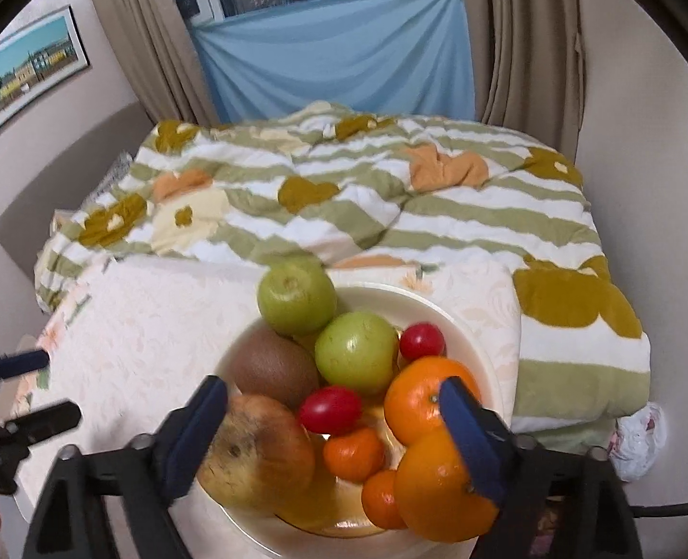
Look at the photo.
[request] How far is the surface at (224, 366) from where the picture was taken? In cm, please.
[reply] about 19.8cm
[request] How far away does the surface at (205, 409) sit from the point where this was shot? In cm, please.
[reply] about 8.0cm
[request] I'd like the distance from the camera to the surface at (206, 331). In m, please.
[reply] about 0.261m
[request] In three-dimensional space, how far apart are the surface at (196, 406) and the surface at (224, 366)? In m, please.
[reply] about 0.129m
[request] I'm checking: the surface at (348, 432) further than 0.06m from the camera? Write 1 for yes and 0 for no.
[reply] 1
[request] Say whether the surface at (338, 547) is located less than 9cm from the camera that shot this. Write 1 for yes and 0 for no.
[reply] 0
